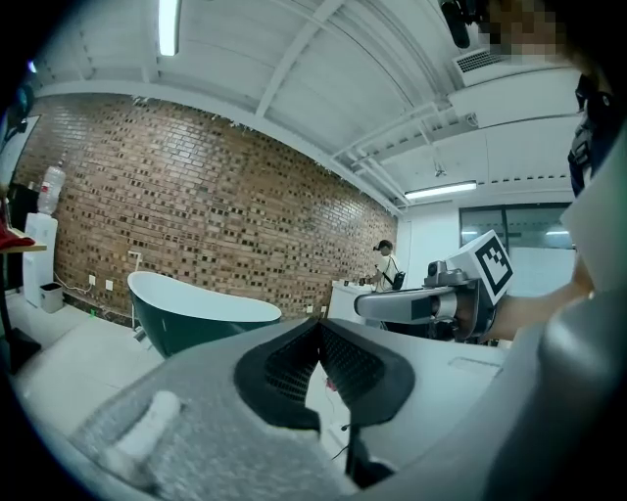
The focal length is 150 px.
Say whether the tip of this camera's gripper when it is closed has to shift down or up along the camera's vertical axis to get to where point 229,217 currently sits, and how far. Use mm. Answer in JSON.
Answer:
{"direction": "up", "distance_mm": 347}

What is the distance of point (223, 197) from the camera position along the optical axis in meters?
1.322

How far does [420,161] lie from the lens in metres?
1.936

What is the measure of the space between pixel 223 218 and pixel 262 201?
454 mm

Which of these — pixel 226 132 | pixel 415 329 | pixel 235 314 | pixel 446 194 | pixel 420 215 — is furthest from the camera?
pixel 420 215

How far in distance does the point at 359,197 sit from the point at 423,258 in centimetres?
188.8

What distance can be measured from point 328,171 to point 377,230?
1509 millimetres

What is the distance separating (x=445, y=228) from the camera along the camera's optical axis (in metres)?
2.459

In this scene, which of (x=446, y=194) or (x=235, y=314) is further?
(x=446, y=194)

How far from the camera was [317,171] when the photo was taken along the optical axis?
1971 mm

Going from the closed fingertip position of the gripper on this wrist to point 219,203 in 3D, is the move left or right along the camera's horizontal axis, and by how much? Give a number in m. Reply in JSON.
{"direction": "left", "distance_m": 0.978}

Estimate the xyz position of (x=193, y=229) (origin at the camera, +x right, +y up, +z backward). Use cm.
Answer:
(-117.2, 16.2, -117.0)

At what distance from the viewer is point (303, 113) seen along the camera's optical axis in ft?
5.118

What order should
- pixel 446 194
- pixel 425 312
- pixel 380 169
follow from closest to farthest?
pixel 425 312 < pixel 380 169 < pixel 446 194

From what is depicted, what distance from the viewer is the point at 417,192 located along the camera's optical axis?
2.119m

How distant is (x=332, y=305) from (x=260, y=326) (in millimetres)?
1310

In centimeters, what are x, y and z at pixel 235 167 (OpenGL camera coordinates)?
(-86.7, 84.7, -136.5)

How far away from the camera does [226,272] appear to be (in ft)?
4.462

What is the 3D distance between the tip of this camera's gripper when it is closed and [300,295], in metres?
1.847

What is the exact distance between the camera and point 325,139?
1963 millimetres

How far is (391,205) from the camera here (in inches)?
113.86

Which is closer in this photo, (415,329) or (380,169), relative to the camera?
(415,329)

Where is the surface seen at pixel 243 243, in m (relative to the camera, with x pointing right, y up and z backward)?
(-0.762, 0.034, -1.454)

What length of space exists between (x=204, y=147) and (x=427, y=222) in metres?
3.979

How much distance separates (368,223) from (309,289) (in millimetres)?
1628

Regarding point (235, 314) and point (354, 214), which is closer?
point (235, 314)

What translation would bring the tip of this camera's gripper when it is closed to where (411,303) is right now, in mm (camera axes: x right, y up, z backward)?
(82, -1, -10)
